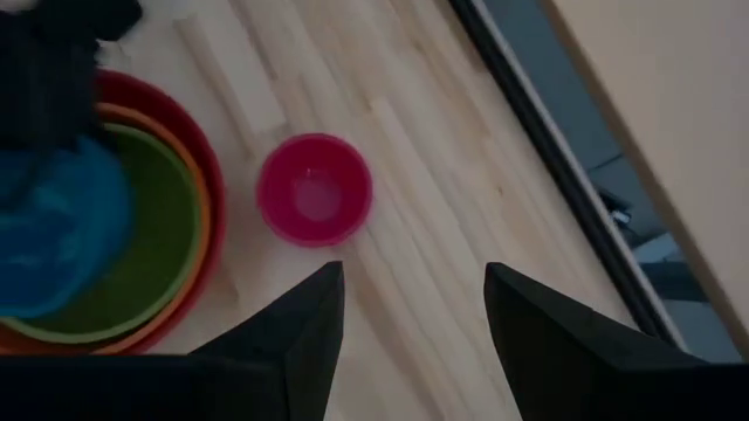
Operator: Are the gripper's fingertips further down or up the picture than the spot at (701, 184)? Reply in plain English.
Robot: The gripper's fingertips are further down in the picture.
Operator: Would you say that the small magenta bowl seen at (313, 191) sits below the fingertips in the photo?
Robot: No.
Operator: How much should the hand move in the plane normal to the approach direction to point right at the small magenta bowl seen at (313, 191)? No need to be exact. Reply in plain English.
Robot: Go 8 centimeters to the left and 7 centimeters down.
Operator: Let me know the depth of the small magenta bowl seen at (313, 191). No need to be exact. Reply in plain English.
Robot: Maybe 43 centimeters.
